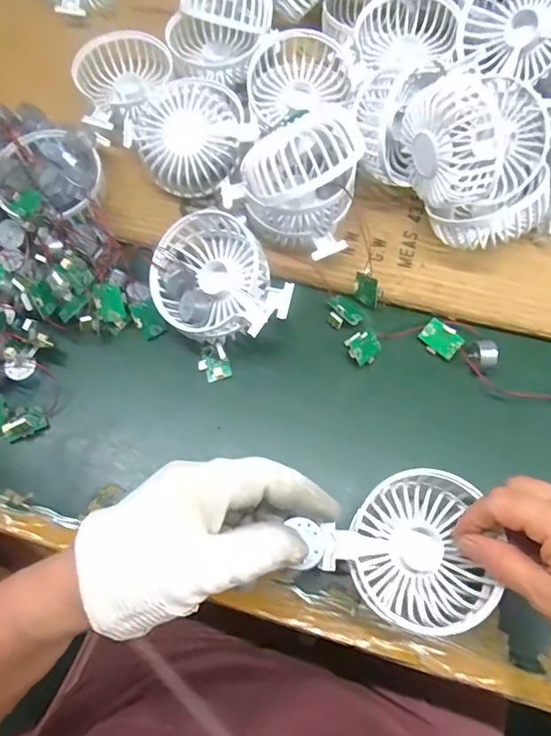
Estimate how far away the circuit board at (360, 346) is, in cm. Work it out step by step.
Endpoints: (353, 334), (373, 361)
Actual size ≈ 2.6 cm
Size in pixels = √((373 − 353)² + (361 − 334)²) = 34 px
Focal length ≈ 520 px
Depth = focal length × actual size ÷ size in pixels = 520 × 2.6 ÷ 34 = 39.8 cm
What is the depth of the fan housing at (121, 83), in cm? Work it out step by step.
Endpoints: (70, 76), (173, 76)
Actual size ≈ 9.5 cm
Size in pixels = 173 − 70 = 103 px
Depth = focal length × actual size ÷ size in pixels = 520 × 9.5 ÷ 103 = 48.0 cm
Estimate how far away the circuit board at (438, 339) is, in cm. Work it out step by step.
Endpoints: (424, 326), (457, 352)
Actual size ≈ 3.3 cm
Size in pixels = √((457 − 424)² + (352 − 326)²) = 42 px
Depth = focal length × actual size ÷ size in pixels = 520 × 3.3 ÷ 42 = 40.9 cm
